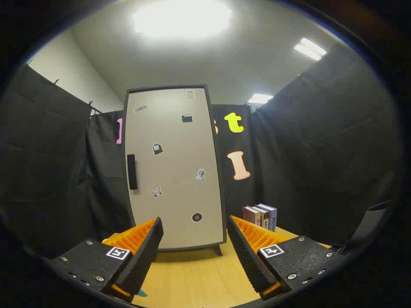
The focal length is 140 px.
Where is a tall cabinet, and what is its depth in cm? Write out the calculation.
Location: (171, 171)
Endpoints: (126, 172), (217, 164)
Apparent size = √((217 − 126)² + (172 − 164)²) = 91 px
Physical size ≈ 33.3 cm
Depth = focal length × physical size ÷ apparent size = 140 × 33.3 ÷ 91 = 51.2 cm
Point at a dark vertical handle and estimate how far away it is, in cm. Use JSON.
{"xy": [131, 172], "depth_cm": 46.0}
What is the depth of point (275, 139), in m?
1.004
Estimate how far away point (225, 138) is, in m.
1.310
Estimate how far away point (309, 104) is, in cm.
61.4
